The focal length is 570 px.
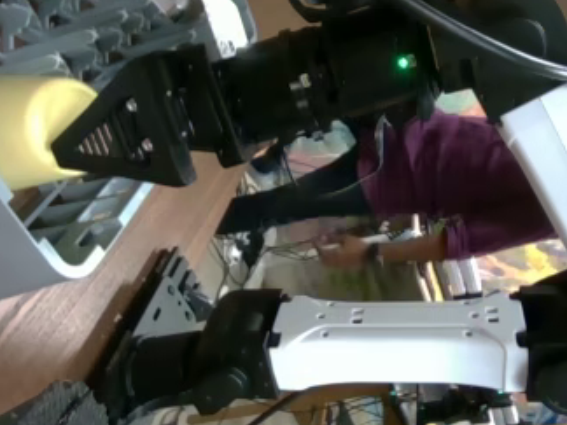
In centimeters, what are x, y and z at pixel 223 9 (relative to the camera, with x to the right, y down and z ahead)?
(-3.5, -12.3, 35.2)

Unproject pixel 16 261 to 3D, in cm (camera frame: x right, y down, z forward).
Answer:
(-14.9, 2.8, 35.1)

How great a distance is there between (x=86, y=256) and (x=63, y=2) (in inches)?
10.42

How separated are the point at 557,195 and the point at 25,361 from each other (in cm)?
38.6

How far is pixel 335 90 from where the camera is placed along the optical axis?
30.5cm

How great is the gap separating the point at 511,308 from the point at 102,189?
1.069ft

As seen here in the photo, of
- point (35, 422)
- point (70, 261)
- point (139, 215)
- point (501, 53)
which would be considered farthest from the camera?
point (139, 215)

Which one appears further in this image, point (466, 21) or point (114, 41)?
point (114, 41)

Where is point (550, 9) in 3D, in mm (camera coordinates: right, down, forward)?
(128, -98, 256)

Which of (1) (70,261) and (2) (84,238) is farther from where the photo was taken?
(2) (84,238)

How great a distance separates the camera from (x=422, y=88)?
0.30m

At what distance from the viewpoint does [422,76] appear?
0.972ft

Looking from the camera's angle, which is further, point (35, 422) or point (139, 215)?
point (139, 215)

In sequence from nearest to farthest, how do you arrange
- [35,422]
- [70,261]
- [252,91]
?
[35,422] → [252,91] → [70,261]

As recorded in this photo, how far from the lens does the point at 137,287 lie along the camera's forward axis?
572mm

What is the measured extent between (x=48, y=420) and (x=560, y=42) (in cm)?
26.9

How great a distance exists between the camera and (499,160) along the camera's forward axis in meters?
1.40

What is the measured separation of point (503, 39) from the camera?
26.0cm

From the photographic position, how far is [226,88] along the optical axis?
30.5cm

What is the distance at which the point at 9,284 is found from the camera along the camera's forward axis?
0.36m

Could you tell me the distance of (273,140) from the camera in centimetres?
34.5

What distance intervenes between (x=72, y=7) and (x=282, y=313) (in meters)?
0.33

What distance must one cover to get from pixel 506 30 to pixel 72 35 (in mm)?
347
